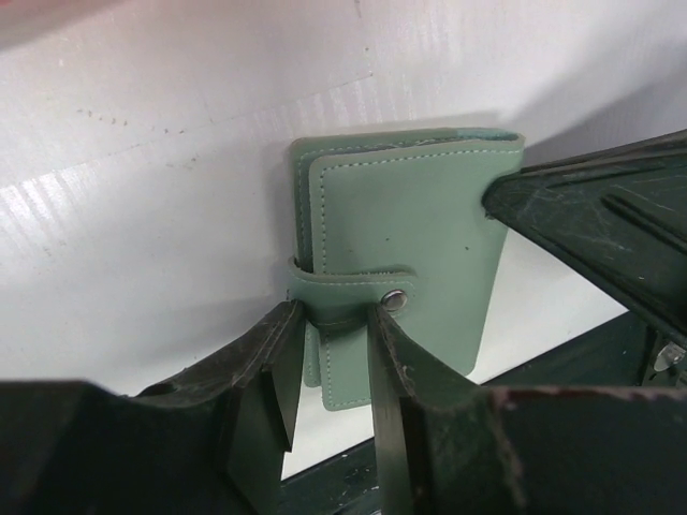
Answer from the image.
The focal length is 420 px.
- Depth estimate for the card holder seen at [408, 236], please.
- about 14.0 cm
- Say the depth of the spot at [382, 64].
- about 12.6 cm
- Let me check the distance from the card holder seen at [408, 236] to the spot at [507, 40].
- about 7.2 cm
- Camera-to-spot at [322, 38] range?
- about 11.7 cm
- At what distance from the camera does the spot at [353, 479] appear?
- about 22.9 cm
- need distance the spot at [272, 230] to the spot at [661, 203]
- about 12.2 cm
